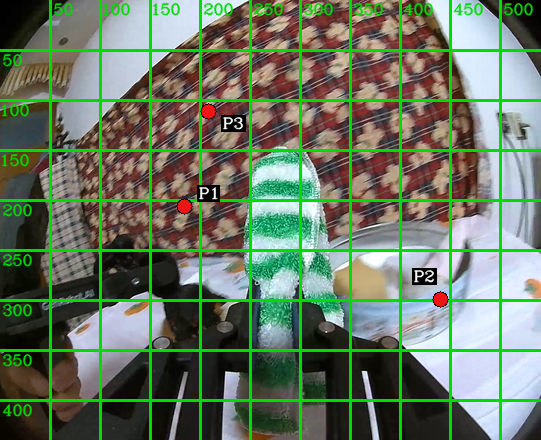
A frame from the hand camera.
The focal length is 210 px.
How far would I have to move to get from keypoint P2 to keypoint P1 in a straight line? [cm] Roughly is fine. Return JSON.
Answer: {"estimate_cm": 65}
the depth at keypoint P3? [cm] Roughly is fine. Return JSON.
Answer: {"estimate_cm": 48}
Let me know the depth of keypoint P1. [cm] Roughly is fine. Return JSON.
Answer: {"estimate_cm": 60}
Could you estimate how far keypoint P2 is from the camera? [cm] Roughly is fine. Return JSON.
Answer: {"estimate_cm": 15}
